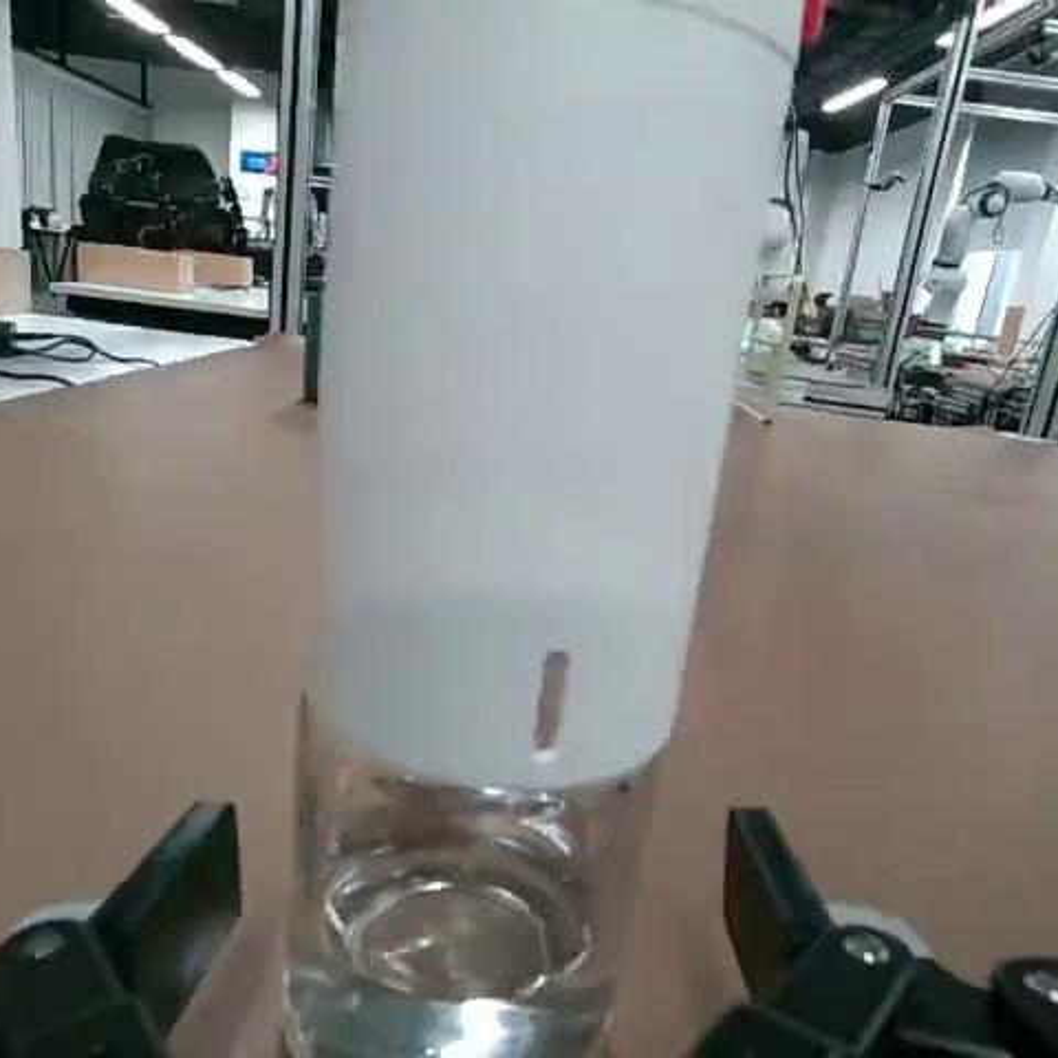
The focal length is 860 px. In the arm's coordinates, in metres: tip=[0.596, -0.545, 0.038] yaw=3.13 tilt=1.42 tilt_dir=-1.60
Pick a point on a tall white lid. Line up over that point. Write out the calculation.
Tall white lid: at (541, 331)
Spot straight below the gripper: (467, 999)
Error right in the picture ≈ 0.000 m
Error up in the picture ≈ -0.032 m, after correcting for the viewing angle (in raw pixels, the point is above the landing spot)
Picture right, in the arm's axes = (cos(yaw), sin(yaw)) = (cos(3.13), sin(3.13)) = (-1.000, 0.012)
Picture up, in the arm's axes = (-sin(yaw), cos(yaw)) = (-0.012, -1.000)
Move = error right · picture right + error up · picture up = 0.000 · (-1.000, 0.012) + (-0.032) · (-0.012, -1.000) = (0.000, 0.032) m
Goal = tip + move = (0.596, -0.545) + (0.000, 0.032) = (0.596, -0.513) m
Distance to move = √(0.000² + 0.032²) = 0.032 m
Lined up before moving (within 0.02 m)? 0.032 ≥ 0.02, so no
